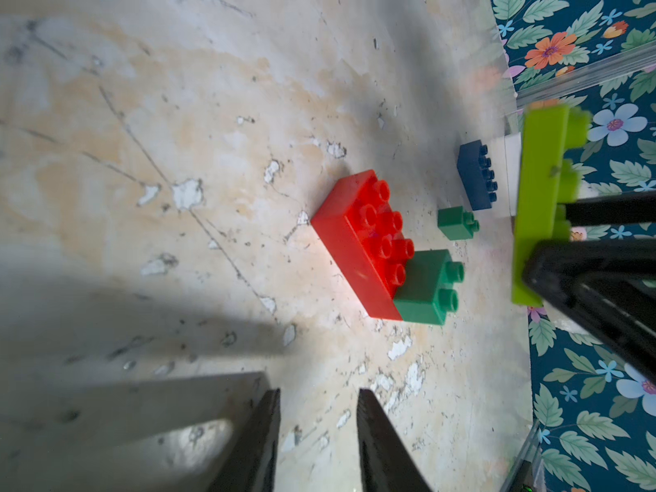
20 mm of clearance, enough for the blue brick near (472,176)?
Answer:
no
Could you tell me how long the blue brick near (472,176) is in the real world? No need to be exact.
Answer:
It's about 72 mm long.
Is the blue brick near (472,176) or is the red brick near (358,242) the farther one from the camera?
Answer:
The blue brick is more distant.
